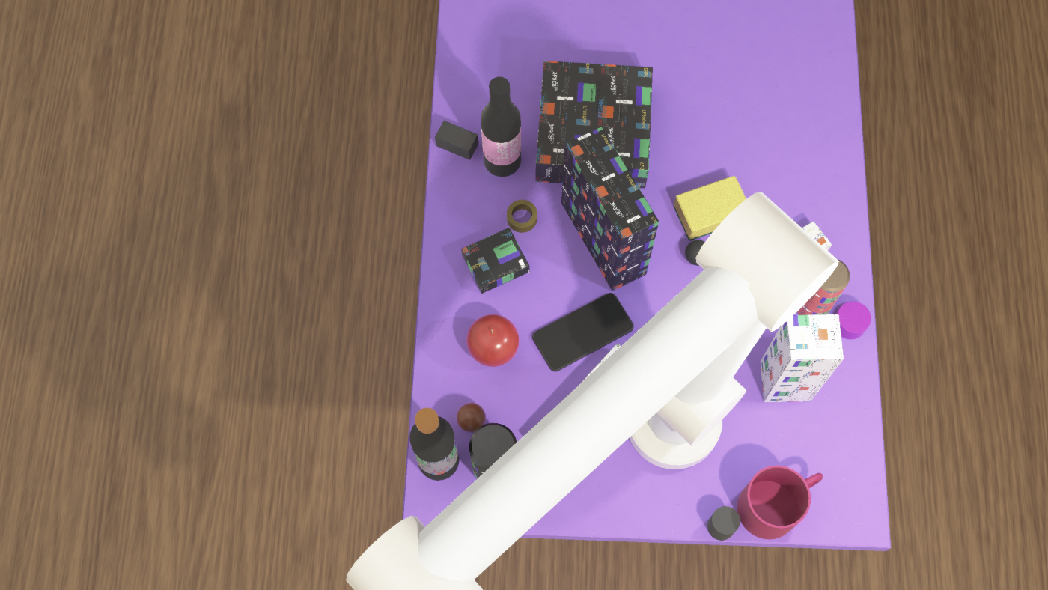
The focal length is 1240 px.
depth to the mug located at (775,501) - 1.78 m.
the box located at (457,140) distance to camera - 1.95 m.
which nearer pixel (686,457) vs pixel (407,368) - Pixel (686,457).
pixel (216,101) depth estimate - 3.06 m.
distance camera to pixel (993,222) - 2.94 m.
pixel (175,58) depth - 3.10 m.
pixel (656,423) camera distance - 1.73 m.
